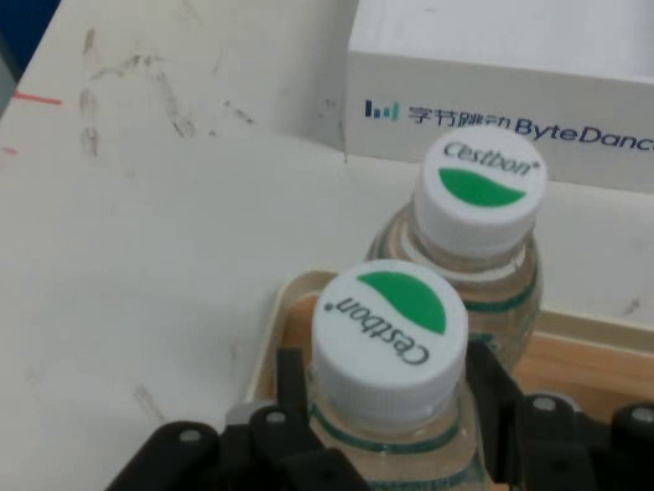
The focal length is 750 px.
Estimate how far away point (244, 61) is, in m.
0.48
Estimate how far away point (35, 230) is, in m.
0.44
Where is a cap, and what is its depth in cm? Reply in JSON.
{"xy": [482, 180], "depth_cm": 21.2}
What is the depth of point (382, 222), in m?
0.41
